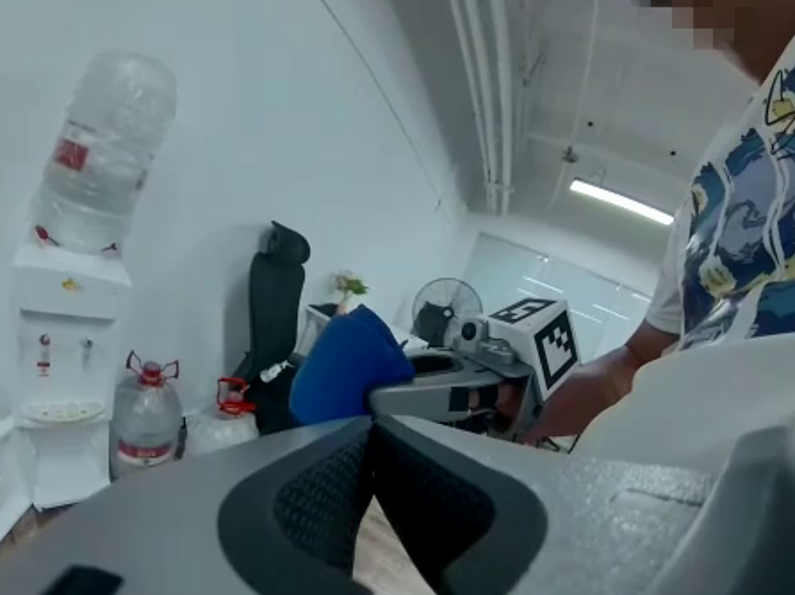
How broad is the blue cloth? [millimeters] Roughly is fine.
58mm
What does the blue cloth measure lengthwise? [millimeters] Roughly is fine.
89mm
